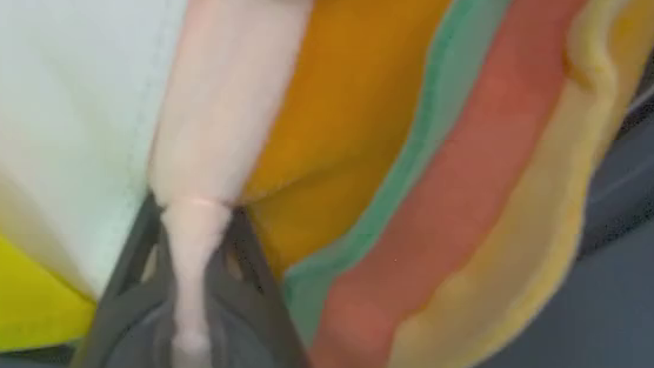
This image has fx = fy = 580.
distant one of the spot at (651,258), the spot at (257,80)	the spot at (651,258)
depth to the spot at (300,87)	9.0 centimetres
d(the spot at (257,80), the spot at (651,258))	12.6 centimetres
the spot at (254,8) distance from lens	8.4 centimetres
